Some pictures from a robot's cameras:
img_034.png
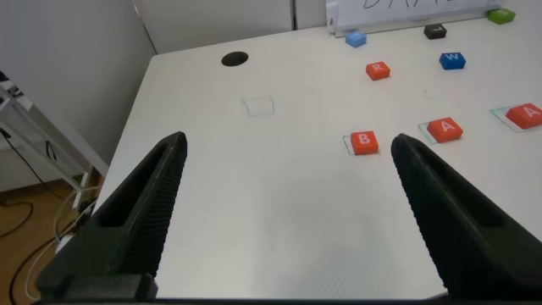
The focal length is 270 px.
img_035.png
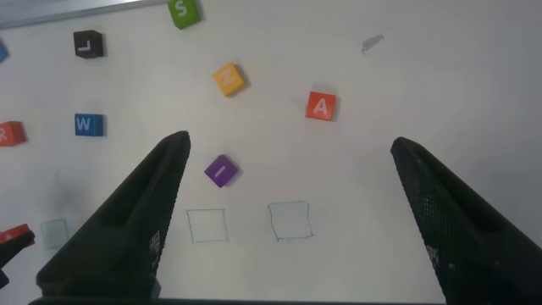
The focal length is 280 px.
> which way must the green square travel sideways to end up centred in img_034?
Left
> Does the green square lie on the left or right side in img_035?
Left
